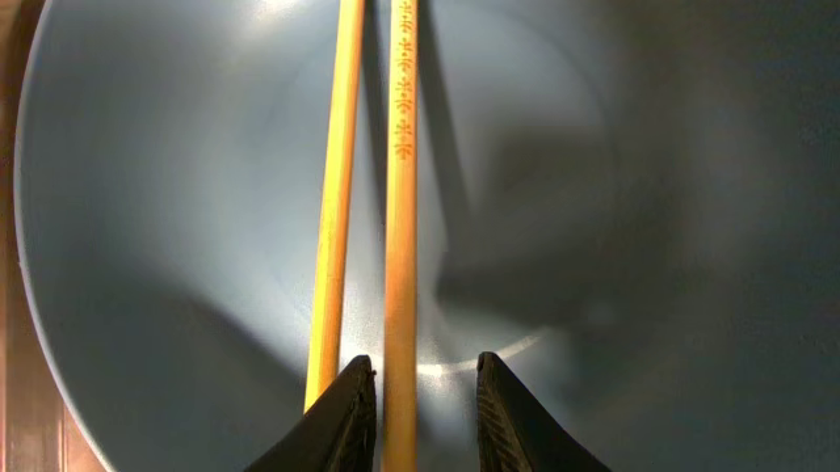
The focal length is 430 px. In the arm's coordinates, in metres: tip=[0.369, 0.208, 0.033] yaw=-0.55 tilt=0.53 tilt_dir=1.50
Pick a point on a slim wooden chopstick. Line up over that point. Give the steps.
Slim wooden chopstick: pixel (328, 296)
Going straight down, the gripper lands at: (415, 390)
Offset right in the image ≈ -0.023 m
Offset up in the image ≈ 0.020 m
Image right, in the arm's axes = (cos(yaw), sin(yaw)) = (cos(-0.55), sin(-0.55)) = (0.853, -0.523)
Image up, in the arm's axes = (-sin(yaw), cos(yaw)) = (0.523, 0.853)
Move = offset right * image right + offset up * image up = -0.023 * (0.853, -0.523) + 0.020 * (0.523, 0.853) = (-0.009, 0.029) m
New position = tip + move = (0.369, 0.208) + (-0.009, 0.029) = (0.360, 0.237) m
Distance to move = sqrt((-0.009)^2 + 0.029^2) = 0.030 m
Lined up before moving (within 0.02 m)? 0.030 >= 0.02, so no
